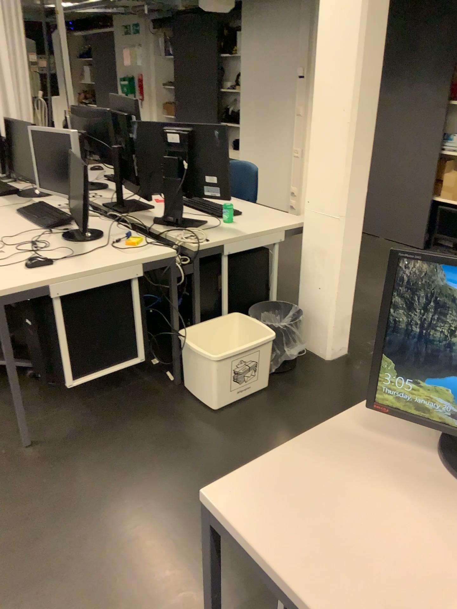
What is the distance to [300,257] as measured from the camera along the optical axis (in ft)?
9.27

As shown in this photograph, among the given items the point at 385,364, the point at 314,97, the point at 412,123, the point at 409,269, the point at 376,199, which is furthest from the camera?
the point at 376,199

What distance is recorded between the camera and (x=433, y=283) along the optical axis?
0.96 meters

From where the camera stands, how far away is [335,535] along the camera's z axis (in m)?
0.89

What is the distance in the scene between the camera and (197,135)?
2570 millimetres

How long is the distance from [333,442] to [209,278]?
1567 millimetres

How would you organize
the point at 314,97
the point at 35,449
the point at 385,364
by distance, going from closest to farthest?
the point at 385,364 < the point at 35,449 < the point at 314,97

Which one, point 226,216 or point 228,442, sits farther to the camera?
point 226,216

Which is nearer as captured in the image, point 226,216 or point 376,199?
point 226,216

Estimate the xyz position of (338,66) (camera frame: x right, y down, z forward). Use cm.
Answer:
(50, -105, 230)

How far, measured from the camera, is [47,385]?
2.45 m

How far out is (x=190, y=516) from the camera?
183cm

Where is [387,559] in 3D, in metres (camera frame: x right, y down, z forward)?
(0.27, 0.44, 0.85)

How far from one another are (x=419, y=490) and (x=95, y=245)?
1.80m

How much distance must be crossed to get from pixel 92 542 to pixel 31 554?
200 mm

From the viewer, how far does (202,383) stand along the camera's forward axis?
2.40m

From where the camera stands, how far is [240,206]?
306 centimetres

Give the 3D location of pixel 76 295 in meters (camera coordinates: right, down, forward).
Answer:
(-0.65, -0.01, 2.17)

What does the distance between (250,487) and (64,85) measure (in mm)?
4513

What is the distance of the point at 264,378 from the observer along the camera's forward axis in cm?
255

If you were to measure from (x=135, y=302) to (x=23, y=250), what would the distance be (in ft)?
1.86

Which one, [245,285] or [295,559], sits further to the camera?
[245,285]

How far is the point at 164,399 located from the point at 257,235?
96cm
